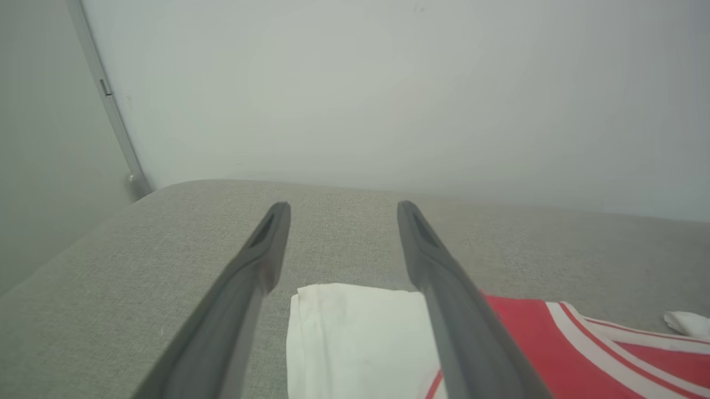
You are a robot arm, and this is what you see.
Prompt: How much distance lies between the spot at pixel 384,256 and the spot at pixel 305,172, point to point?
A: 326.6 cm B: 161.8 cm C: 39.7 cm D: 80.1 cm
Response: C

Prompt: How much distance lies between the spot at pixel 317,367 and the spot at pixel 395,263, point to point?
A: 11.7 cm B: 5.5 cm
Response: A

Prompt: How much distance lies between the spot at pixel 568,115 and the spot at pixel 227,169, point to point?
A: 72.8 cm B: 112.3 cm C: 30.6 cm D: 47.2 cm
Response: A

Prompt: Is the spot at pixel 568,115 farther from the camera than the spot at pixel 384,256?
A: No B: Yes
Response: B

